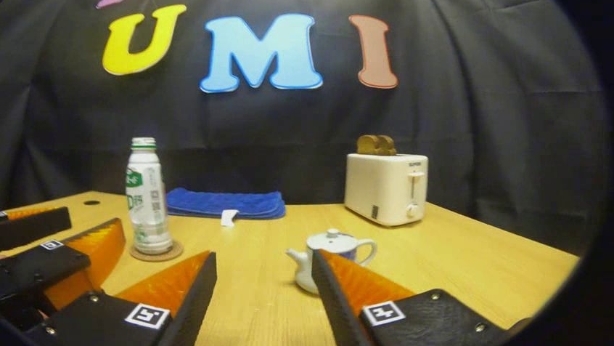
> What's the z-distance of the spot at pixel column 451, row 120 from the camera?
68.0 cm.
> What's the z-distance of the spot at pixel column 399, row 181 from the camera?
44.5 cm.
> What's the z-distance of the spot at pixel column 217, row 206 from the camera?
53.9 cm.
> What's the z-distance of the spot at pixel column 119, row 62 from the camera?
46.8 cm.
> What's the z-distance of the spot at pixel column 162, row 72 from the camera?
52.8 cm.
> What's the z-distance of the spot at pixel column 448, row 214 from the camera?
51.3 cm.
